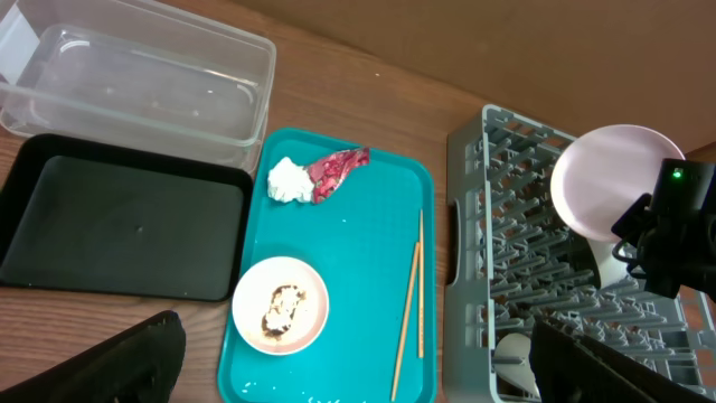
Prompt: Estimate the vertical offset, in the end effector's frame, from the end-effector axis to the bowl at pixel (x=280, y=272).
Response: down by 22.6 cm

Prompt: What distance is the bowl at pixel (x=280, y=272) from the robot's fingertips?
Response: approx. 41.1 cm

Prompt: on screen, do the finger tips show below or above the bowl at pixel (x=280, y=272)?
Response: below

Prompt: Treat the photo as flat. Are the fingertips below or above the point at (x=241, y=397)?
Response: above

